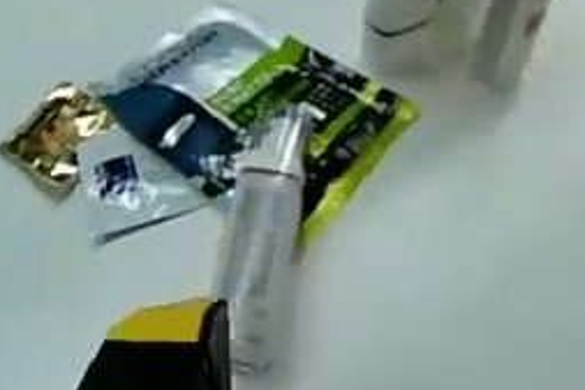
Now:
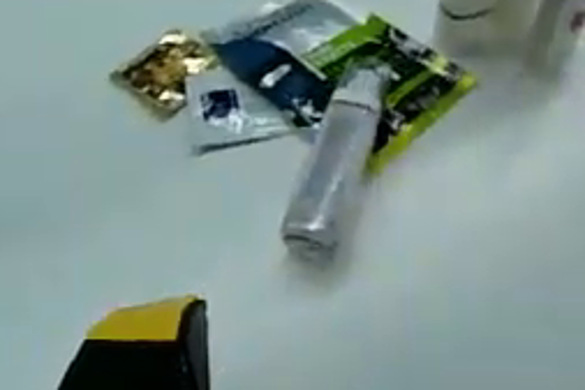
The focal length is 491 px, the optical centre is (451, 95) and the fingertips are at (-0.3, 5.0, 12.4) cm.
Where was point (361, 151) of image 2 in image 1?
[285, 227]
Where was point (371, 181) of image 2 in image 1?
[301, 257]
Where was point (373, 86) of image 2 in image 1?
[291, 140]
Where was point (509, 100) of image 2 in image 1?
[456, 127]
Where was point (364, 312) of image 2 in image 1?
out of view
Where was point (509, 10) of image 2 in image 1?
[450, 19]
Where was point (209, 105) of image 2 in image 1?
[105, 178]
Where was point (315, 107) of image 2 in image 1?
[227, 167]
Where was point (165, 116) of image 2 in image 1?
[59, 197]
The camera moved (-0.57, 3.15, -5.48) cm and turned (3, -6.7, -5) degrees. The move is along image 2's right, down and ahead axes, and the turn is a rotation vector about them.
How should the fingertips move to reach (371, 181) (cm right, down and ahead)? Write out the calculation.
Same point in image 1: (301, 257)
Lens distortion: too large to triangulate
Estimated depth: about 26.0 cm
Right of the camera = (x - centre x) * depth / focal length = (371 - 451) * 26.0 / 491 = -4.2 cm
Down from the camera = (y - centre y) * depth / focal length = (181 - 95) * 26.0 / 491 = 4.6 cm
Offset = (right, down, depth) - fingertips = (-4.2, 4.6, 26.0) - (-0.3, 5.0, 12.4) = (-3.9, -0.4, 13.6) cm
Between the fingers? no
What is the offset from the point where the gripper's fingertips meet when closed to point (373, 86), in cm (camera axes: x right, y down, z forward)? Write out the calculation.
Same point in image 1: (291, 140)
Lens distortion: small
Without the rotation = (291, 140) rotated by (-3, 6.7, 5) degrees = (347, 153)
Parallax in y = 153 - 86 = 67 px
Pixels from centre = 153 - 95 = 58 px
Depth = (focal length * move down - pixels from centre * move ahead) / parallax = (491 * 3.15 - 58 * (-5.48)) / 67 = (1546.65 - (-317.84)) / 67 = 1864.49 / 67 = 27.8 cm
Right of the camera = (x - centre x) * depth / focal length = (373 - 451) * 27.8 / 491 = -4.4 cm
Down from the camera = (y - centre y) * depth / focal length = (86 - 95) * 27.8 / 491 = -0.5 cm
Offset = (right, down, depth) - fingertips = (-4.4, -0.5, 27.8) - (-0.3, 5.0, 12.4) = (-4.1, -5.5, 15.4) cm
Between the fingers? no
